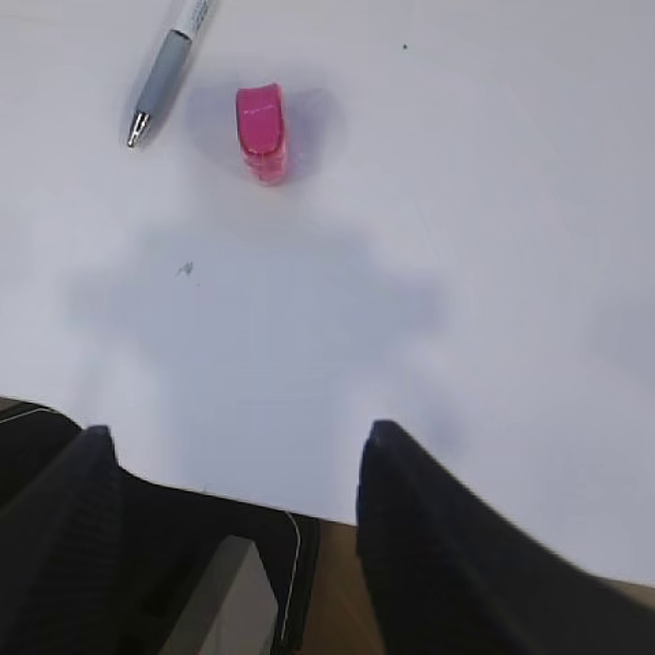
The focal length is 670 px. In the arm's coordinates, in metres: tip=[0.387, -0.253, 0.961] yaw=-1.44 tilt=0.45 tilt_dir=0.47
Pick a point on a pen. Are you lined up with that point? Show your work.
Pen: pixel (163, 78)
Where the gripper would land: (289, 355)
Error right in the image ~ -0.058 m
Error up in the image ~ 0.126 m
Image right, in the arm's axes = (cos(yaw), sin(yaw)) = (cos(-1.44), sin(-1.44)) = (0.130, -0.991)
Image up, in the arm's axes = (-sin(yaw), cos(yaw)) = (0.991, 0.130)
Move = error right * image right + error up * image up = -0.058 * (0.130, -0.991) + 0.126 * (0.991, 0.130) = (0.117, 0.074) m
Goal = tip + move = (0.387, -0.253) + (0.117, 0.074) = (0.504, -0.179) m
Length of the move = sqrt(0.117**2 + 0.074**2) = 0.138 m
Lined up (within 0.02 m)? 0.138 >= 0.02, so no
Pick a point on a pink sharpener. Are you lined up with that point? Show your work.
Pink sharpener: pixel (259, 105)
Where the gripper would land: (289, 355)
Error right in the image ~ -0.010 m
Error up in the image ~ 0.104 m
Image right, in the arm's axes = (cos(yaw), sin(yaw)) = (cos(-1.44), sin(-1.44)) = (0.130, -0.991)
Image up, in the arm's axes = (-sin(yaw), cos(yaw)) = (0.991, 0.130)
Move = error right * image right + error up * image up = -0.010 * (0.130, -0.991) + 0.104 * (0.991, 0.130) = (0.102, 0.023) m
Goal = tip + move = (0.387, -0.253) + (0.102, 0.023) = (0.489, -0.230) m
Length of the move = sqrt(0.102**2 + 0.023**2) = 0.105 m
Lined up (within 0.02 m)? 0.105 >= 0.02, so no
